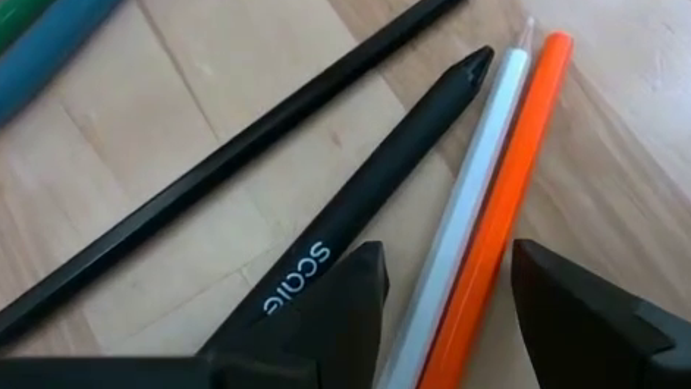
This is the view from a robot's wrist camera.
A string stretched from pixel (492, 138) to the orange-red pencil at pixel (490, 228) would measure 2.1 centimetres.
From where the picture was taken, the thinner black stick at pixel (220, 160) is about 10.7 centimetres away.
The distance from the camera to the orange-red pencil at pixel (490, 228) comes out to 10.1 centimetres.
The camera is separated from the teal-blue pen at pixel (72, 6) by 11.7 centimetres.
